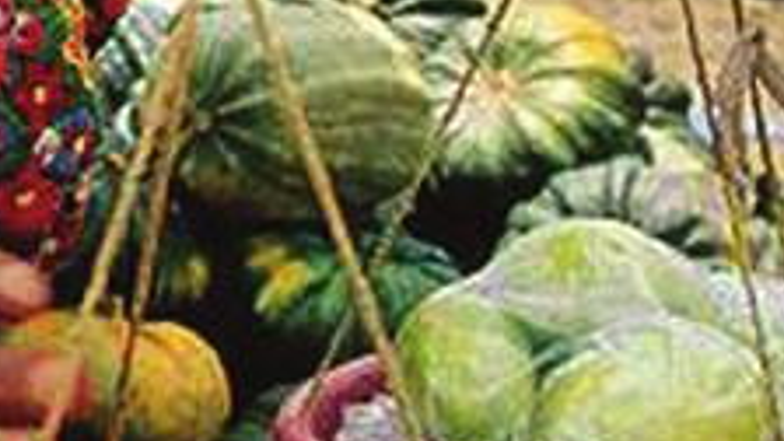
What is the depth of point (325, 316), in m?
2.559
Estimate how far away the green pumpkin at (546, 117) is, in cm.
299.8
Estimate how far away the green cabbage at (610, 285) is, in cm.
187.0
